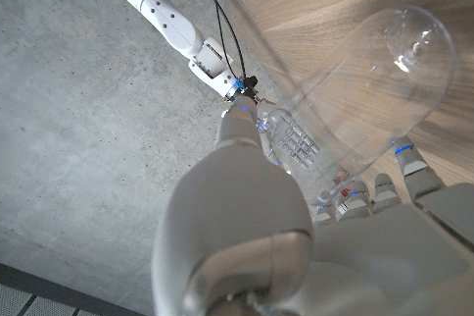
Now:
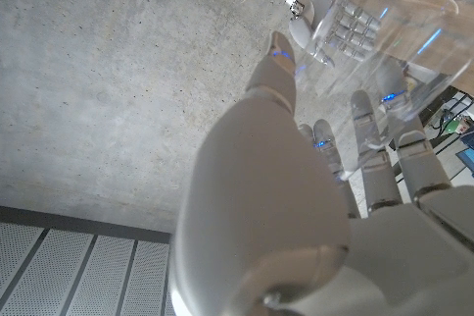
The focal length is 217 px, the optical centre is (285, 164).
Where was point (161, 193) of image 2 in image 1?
[90, 243]
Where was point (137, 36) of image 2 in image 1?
[124, 93]
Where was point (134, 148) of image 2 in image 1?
[79, 188]
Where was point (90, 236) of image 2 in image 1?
out of view
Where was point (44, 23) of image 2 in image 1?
[38, 60]
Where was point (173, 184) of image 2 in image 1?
[109, 235]
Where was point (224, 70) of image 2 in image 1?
[198, 139]
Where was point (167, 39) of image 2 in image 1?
[152, 102]
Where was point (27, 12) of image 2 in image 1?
[26, 48]
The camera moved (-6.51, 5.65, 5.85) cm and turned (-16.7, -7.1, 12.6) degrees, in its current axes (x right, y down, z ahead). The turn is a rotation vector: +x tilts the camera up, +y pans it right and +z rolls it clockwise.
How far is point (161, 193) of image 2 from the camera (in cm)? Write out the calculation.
In image 1: (90, 243)
Lens distortion: small, but non-square pixels can throw off triangulation
Estimated depth ≈ 123.6 cm
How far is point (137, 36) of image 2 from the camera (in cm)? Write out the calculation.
In image 1: (124, 93)
Lens distortion: small, but non-square pixels can throw off triangulation
Estimated depth ≈ 81.9 cm
